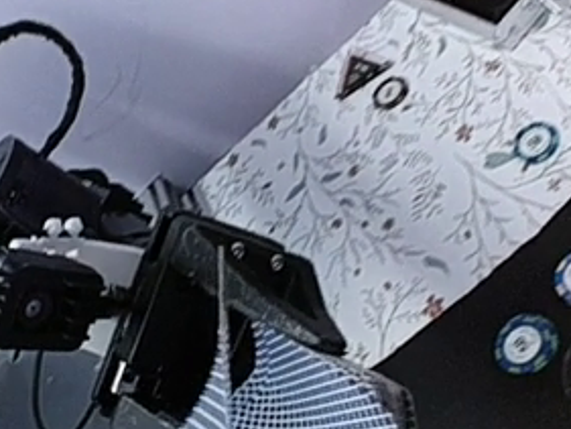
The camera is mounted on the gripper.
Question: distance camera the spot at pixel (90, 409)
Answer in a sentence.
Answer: The spot at pixel (90, 409) lies at roughly 68.7 cm from the camera.

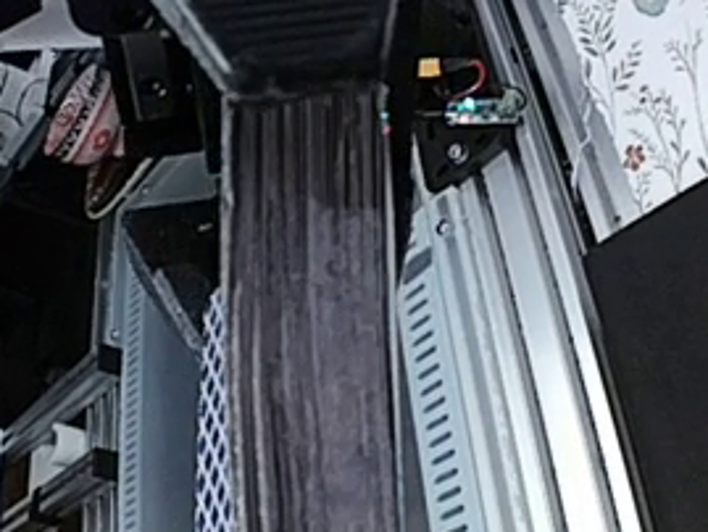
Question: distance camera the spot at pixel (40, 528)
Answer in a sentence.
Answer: The spot at pixel (40, 528) lies at roughly 90.9 cm from the camera.

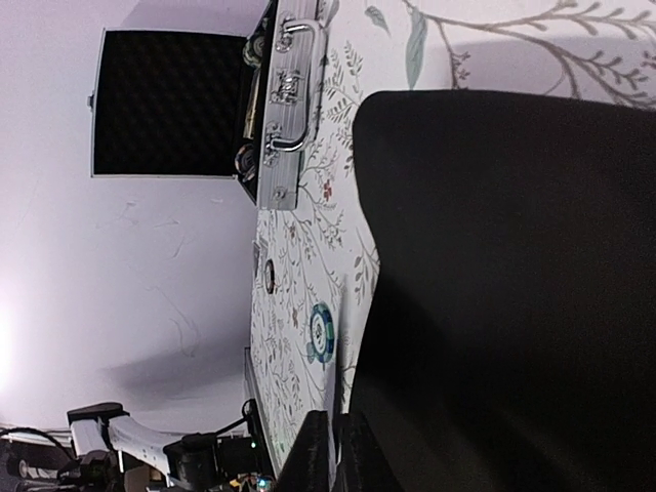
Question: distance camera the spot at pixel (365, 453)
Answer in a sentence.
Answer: The spot at pixel (365, 453) lies at roughly 6.8 cm from the camera.

